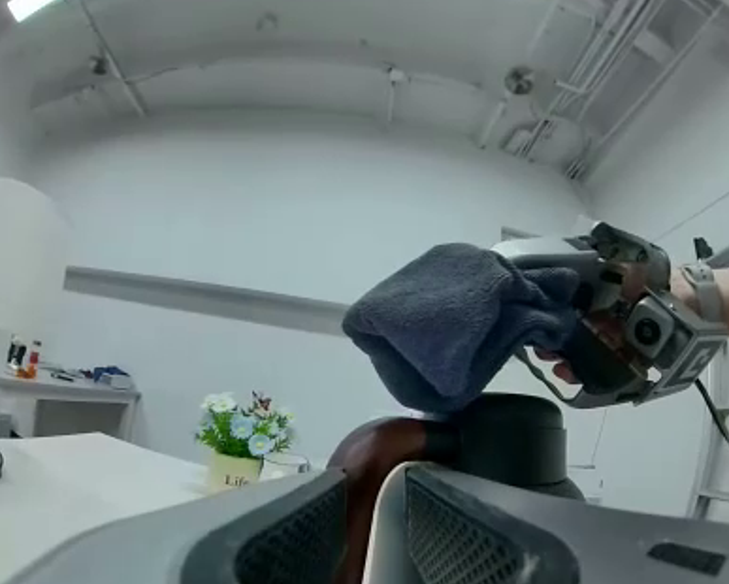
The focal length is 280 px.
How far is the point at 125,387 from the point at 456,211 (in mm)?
2470

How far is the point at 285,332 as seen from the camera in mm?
1688

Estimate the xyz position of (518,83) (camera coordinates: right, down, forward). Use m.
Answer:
(0.965, -1.372, 1.517)

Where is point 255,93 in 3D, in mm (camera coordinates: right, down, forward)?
(-909, -1692, 2118)

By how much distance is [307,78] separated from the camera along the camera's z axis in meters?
1.99

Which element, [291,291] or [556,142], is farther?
[556,142]

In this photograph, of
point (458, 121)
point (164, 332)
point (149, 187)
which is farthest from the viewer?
point (458, 121)

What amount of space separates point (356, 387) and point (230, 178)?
1.71 metres

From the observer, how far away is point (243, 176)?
1.95 metres

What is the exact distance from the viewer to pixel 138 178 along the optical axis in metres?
1.92

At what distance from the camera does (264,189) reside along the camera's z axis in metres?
1.91

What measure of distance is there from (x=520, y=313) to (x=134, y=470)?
0.64m

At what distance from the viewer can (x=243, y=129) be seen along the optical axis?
2.12m

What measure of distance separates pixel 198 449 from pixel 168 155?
2.23m

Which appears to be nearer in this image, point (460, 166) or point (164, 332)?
point (164, 332)

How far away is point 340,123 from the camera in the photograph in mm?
2189

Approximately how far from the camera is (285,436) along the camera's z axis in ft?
1.47

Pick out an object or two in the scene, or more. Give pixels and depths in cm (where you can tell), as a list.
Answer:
- black lid (528,428): 12.5 cm
- cloth (451,323)
